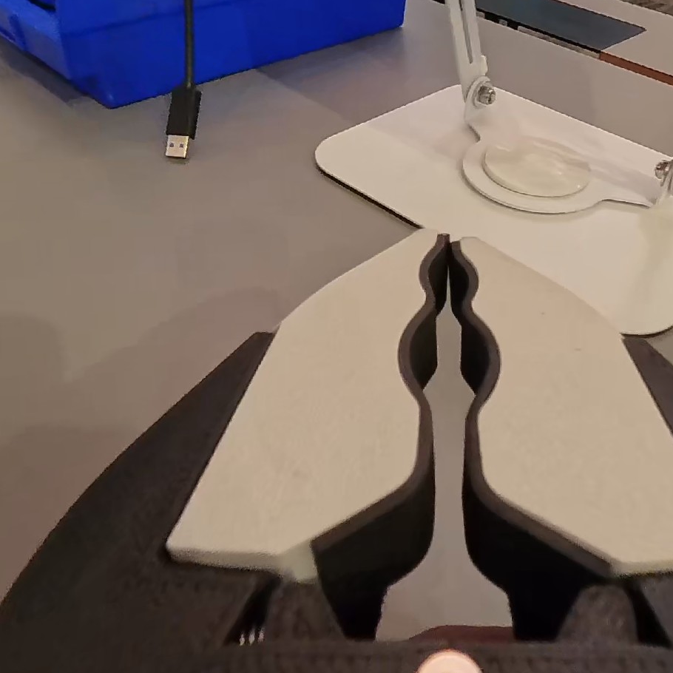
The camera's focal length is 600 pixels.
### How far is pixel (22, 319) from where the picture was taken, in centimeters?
26.9

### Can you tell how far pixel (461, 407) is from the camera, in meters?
0.221

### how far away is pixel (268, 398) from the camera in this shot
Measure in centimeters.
8.9

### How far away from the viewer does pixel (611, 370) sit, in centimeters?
8.4

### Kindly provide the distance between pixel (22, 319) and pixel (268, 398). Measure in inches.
8.4

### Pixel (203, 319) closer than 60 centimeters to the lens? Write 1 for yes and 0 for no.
1

